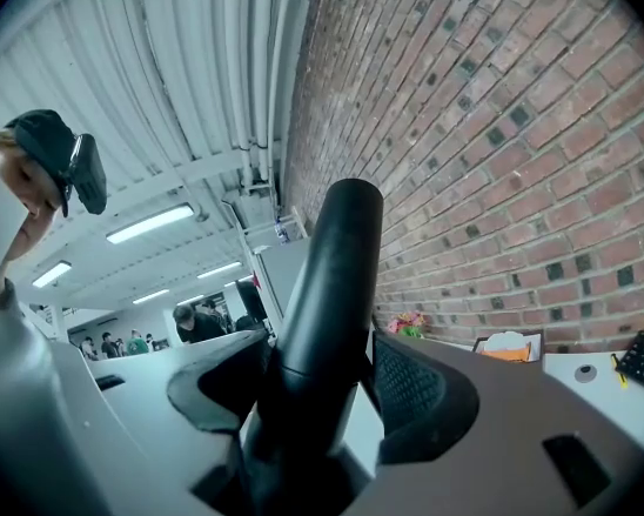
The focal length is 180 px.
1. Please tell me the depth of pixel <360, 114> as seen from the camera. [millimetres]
About 583 millimetres from the camera.
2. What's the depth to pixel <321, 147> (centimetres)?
Estimated at 94.5 centimetres.
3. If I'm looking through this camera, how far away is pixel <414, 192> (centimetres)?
Maybe 53.3 centimetres.
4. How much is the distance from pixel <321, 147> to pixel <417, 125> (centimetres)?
That's roughly 66.5 centimetres.
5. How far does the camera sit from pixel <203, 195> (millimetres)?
About 1973 millimetres from the camera.
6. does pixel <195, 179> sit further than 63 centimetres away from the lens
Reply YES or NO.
YES
